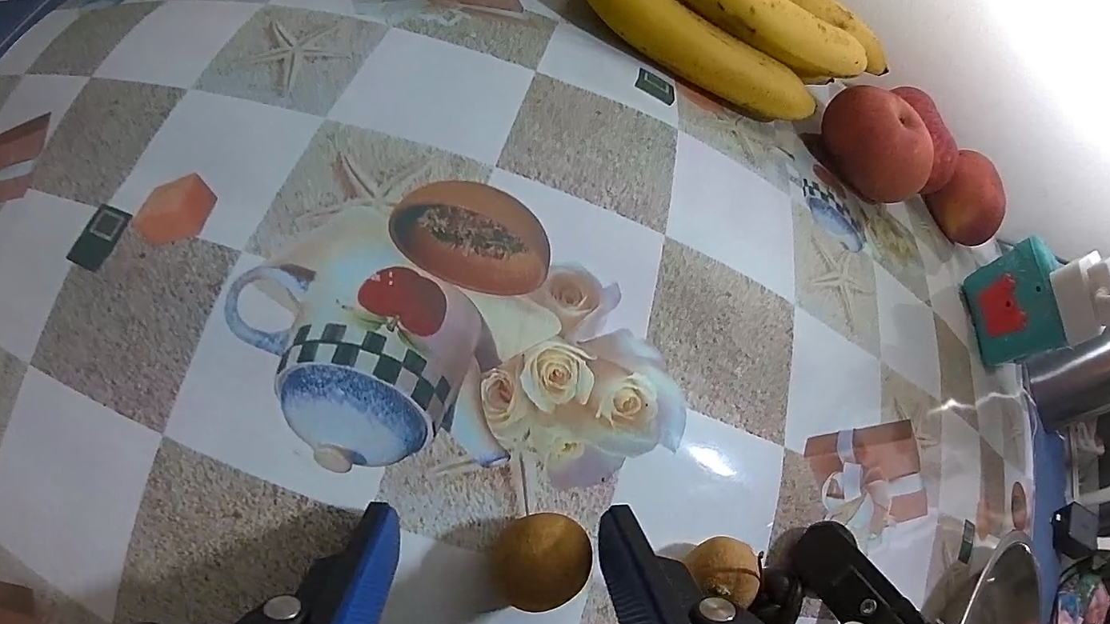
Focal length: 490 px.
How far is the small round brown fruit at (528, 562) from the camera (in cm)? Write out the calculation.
Real size ≈ 2.5 cm
Edge pixels: (490, 562), (591, 562)
Size in the image = 591 - 490 = 101 px
Distance from the camera = focal length × real size / size in the image = 490 × 2.5 / 101 = 12.1 cm
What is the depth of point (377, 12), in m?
0.17
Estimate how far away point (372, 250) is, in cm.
14.5
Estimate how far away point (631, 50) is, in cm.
20.0
